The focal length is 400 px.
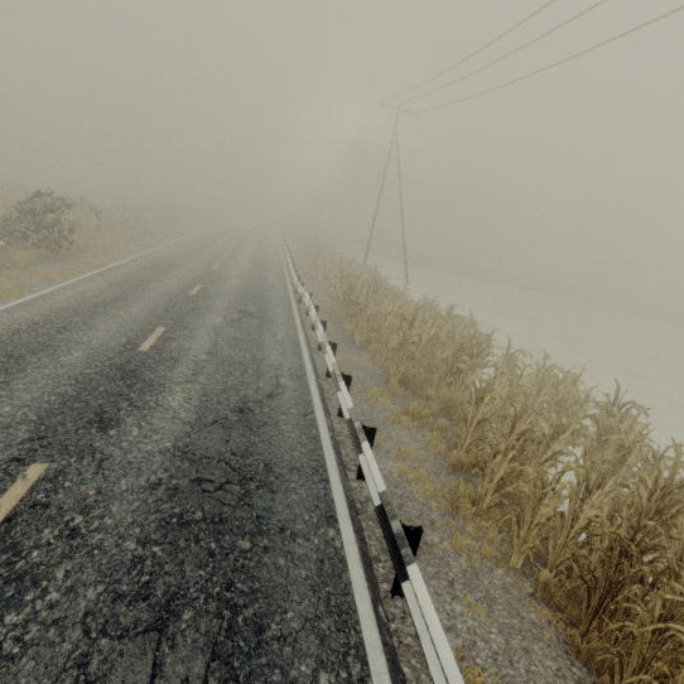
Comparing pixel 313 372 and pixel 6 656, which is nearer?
pixel 6 656

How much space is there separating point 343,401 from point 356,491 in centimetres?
159

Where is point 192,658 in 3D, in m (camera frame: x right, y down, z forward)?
(-1.18, 2.50, 3.15)

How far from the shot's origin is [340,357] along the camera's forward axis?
37.3 ft

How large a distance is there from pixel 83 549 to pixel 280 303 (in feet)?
41.1

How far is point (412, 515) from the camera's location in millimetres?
5592

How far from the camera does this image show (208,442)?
5986mm

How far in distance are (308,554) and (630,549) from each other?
10.7 feet

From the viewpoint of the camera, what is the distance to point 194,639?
329cm

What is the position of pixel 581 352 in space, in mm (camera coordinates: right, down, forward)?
(13750, 629, 22684)

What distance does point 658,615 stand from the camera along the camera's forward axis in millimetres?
3318

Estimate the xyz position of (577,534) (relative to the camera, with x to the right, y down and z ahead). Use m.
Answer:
(2.84, 2.32, 4.68)

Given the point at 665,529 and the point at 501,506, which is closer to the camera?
the point at 665,529

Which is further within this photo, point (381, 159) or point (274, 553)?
point (381, 159)

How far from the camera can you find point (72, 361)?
766 cm

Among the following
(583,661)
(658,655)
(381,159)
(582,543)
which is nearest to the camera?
(658,655)

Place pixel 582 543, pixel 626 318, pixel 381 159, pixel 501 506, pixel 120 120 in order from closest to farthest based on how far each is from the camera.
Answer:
pixel 582 543
pixel 501 506
pixel 626 318
pixel 381 159
pixel 120 120

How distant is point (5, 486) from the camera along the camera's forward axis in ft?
14.6

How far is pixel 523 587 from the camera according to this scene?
4690 millimetres

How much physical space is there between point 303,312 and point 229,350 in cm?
638
